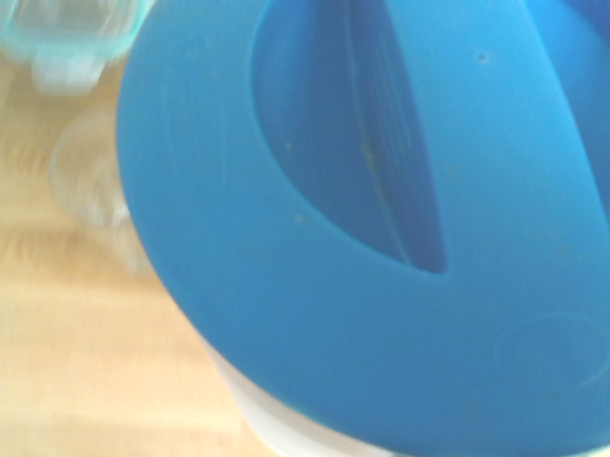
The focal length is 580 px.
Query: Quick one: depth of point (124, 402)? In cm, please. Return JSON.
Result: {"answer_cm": 45.5}
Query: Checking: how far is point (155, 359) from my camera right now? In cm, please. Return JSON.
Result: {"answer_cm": 47.3}
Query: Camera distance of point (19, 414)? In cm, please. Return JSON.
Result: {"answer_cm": 44.9}
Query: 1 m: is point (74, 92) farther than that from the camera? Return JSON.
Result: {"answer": false}
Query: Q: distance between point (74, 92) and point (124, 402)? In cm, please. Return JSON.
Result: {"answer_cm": 29.8}
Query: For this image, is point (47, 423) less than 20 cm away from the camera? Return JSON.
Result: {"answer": false}
